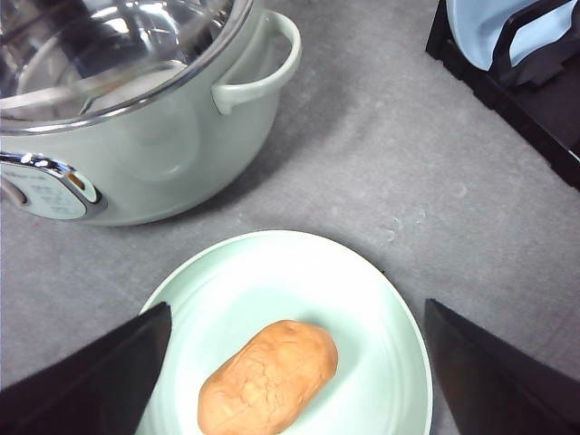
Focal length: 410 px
estimated depth of pixel (345, 361) (meters): 0.28
pixel (436, 119) depth value (meters): 0.38
estimated depth of pixel (285, 210) (meters): 0.34
estimated 3D distance, pixel (436, 119) to pixel (345, 361) (meters): 0.23
farther target (pixel (424, 271), pixel (388, 123)): pixel (388, 123)
larger camera distance pixel (436, 327) or pixel (172, 376): pixel (172, 376)
